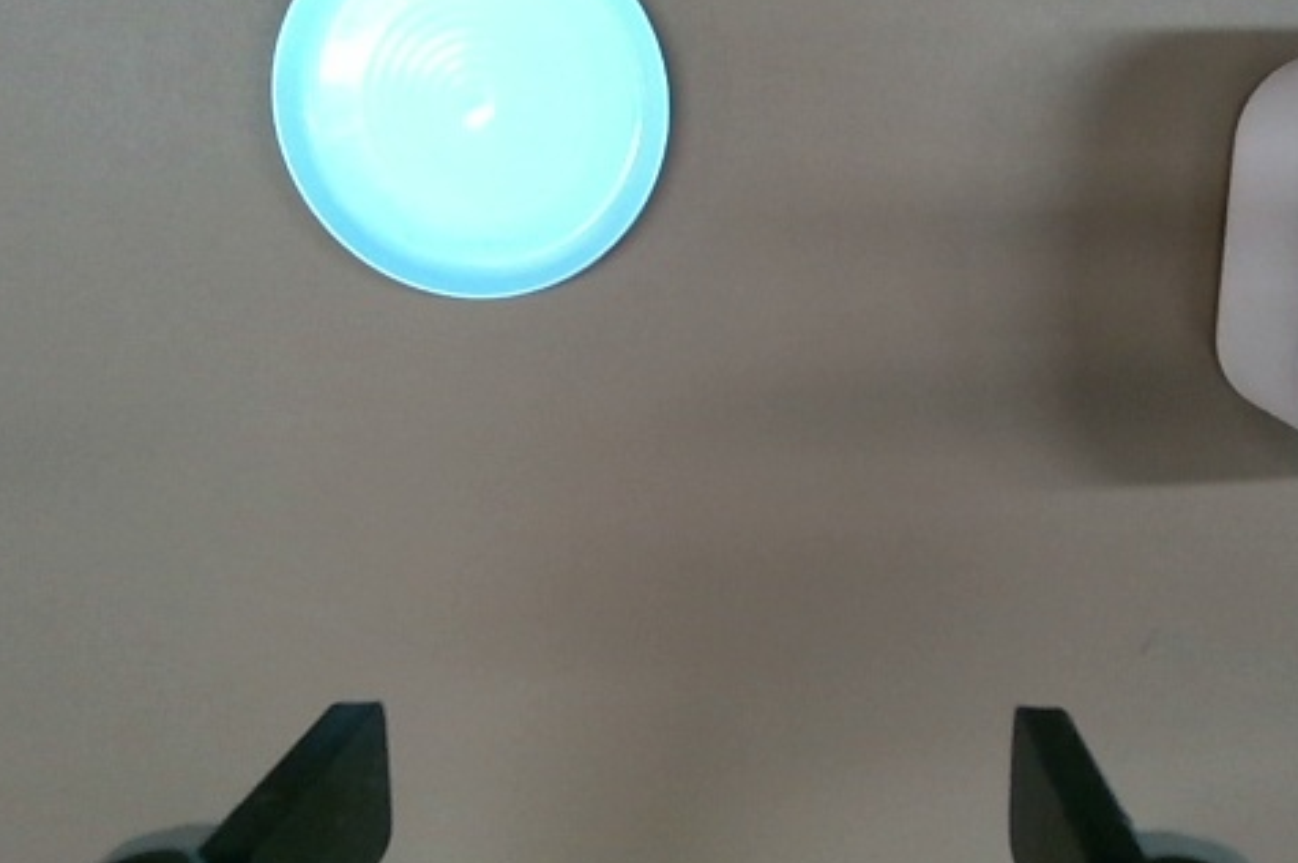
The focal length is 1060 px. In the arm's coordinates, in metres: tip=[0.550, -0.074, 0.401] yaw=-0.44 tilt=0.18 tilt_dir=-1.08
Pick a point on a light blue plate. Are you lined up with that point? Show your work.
Light blue plate: at (468, 69)
Going straight down, the gripper lands at: (631, 337)
Error right in the image ~ -0.073 m
Error up in the image ~ 0.137 m
Image right, in the arm's axes = (cos(yaw), sin(yaw)) = (cos(-0.44), sin(-0.44)) = (0.905, -0.426)
Image up, in the arm's axes = (-sin(yaw), cos(yaw)) = (0.426, 0.905)
Move = error right * image right + error up * image up = -0.073 * (0.905, -0.426) + 0.137 * (0.426, 0.905) = (-0.008, 0.155) m
New position = tip + move = (0.550, -0.074) + (-0.008, 0.155) = (0.542, 0.081) m
Distance to move = sqrt((-0.008)**2 + 0.155**2) = 0.155 m
Lined up (within 0.02 m)? 0.155 >= 0.02, so no
